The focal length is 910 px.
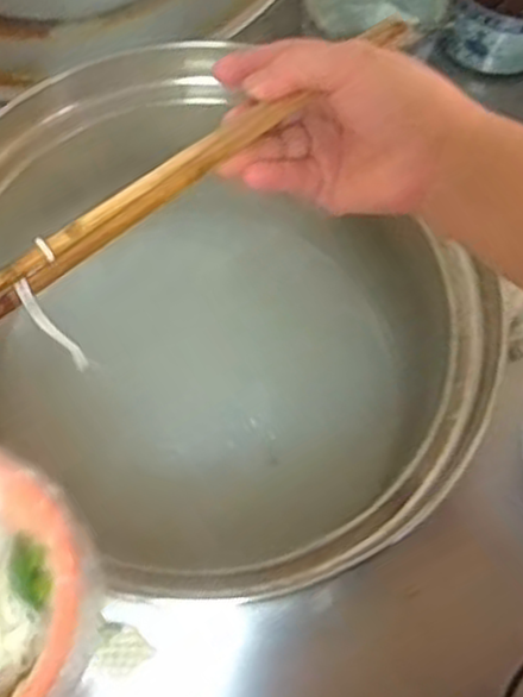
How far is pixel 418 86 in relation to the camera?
1.414 feet

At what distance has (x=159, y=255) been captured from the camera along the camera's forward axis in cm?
91.0

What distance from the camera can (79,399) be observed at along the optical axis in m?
0.873

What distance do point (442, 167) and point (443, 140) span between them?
0.013 meters

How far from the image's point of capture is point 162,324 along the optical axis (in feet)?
3.003

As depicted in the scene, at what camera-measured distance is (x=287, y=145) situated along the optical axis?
46.0cm

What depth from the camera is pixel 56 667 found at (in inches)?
19.38

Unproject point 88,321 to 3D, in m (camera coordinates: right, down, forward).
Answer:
(-0.171, -0.027, 0.886)

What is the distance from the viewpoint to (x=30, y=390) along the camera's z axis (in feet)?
2.718

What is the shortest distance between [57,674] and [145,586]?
0.156m

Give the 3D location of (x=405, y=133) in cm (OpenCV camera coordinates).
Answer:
(6.7, -10.2, 43.6)

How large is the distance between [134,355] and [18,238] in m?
0.163

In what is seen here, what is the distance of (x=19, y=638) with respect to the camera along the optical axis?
542 millimetres

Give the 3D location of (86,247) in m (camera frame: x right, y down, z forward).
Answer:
(-0.083, -0.048, 0.423)

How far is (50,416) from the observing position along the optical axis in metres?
0.841
